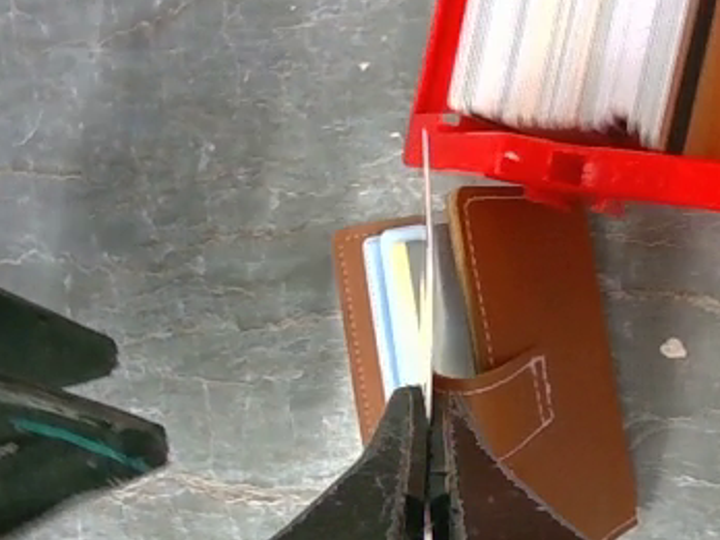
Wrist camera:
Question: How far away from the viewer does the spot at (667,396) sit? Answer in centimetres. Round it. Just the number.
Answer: 24

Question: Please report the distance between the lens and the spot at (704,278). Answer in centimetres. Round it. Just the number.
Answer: 23

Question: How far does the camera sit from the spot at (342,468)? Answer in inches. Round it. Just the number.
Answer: 11

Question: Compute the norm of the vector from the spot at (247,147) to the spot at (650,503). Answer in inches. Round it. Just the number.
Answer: 7

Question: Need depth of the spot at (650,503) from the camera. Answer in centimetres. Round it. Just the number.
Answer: 24

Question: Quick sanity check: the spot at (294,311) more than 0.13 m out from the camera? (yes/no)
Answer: Yes.

